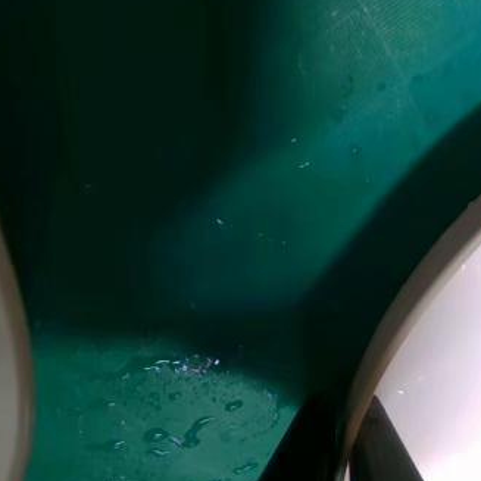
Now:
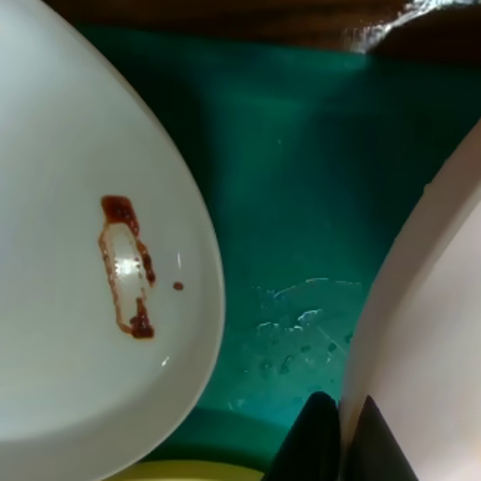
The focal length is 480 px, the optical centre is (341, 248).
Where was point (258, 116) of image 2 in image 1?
out of view
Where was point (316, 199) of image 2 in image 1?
[273, 117]
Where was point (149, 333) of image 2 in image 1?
out of view
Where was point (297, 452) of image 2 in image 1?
on the gripper
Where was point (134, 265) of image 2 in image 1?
out of view
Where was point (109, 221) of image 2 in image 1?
out of view
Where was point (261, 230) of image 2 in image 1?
[145, 177]
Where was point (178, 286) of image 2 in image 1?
out of view
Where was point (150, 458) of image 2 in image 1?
out of view
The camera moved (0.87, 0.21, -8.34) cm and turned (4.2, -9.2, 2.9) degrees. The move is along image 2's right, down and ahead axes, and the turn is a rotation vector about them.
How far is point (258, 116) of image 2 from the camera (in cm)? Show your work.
In image 1: out of view, so can't triangulate
Depth by eye ~ 14.6 cm
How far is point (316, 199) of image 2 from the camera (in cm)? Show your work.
In image 1: (273, 117)
Lens distortion: small
With the camera's turn undone = (273, 117) rotated by (-4.2, 9.2, -2.9) degrees = (346, 157)
Disparity in y = 157 - 199 = -42 px
Pixels from centre = 157 - 248 = -91 px
Depth = (focal length * move down - pixels from centre * move ahead) / disparity = (480 * 0.21 - (-91) * (-8.34)) / (-42) = (100.8 - 758.94) / (-42) = -658.14 / (-42) = 15.7 cm
